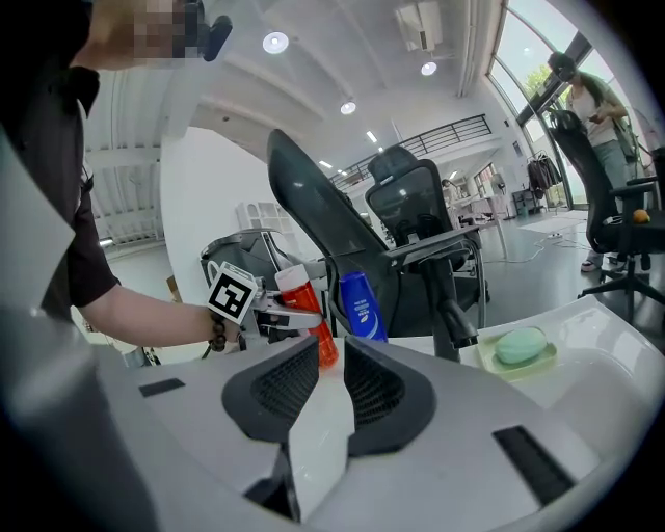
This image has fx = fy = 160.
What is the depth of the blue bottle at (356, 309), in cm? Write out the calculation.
True span ≈ 5.3 cm
Endpoints: (345, 313), (378, 304)
Span in pixels = √((378 − 345)² + (313 − 304)²) = 34 px
Distance = focal length × true span / span in pixels = 160 × 5.3 / 34 = 24.9 cm
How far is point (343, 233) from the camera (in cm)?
36.9
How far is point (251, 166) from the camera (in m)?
2.738
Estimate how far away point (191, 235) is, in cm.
160.6
